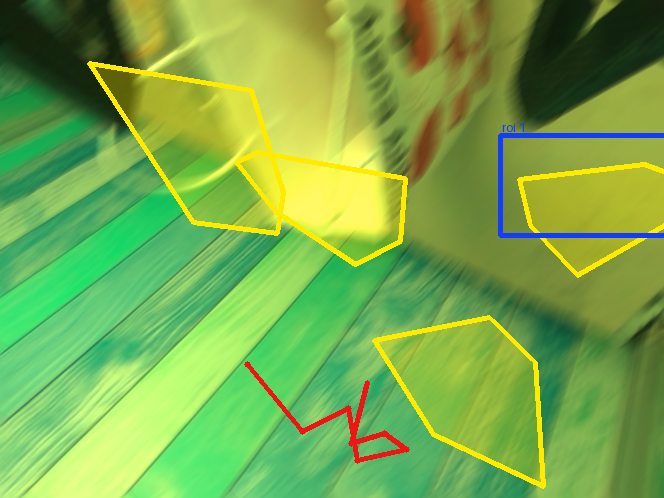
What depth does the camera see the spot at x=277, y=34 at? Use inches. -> 13.1 inches.
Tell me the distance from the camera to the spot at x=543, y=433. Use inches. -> 19.5 inches.
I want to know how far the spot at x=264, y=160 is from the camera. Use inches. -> 13.2 inches.
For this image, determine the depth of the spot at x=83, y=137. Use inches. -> 35.4 inches.
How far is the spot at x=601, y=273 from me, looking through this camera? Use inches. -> 19.8 inches.
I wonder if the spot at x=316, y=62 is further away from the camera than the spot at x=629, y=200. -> No.
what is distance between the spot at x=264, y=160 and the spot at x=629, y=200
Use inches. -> 15.3 inches.
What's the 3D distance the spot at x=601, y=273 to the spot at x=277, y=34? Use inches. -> 18.4 inches.
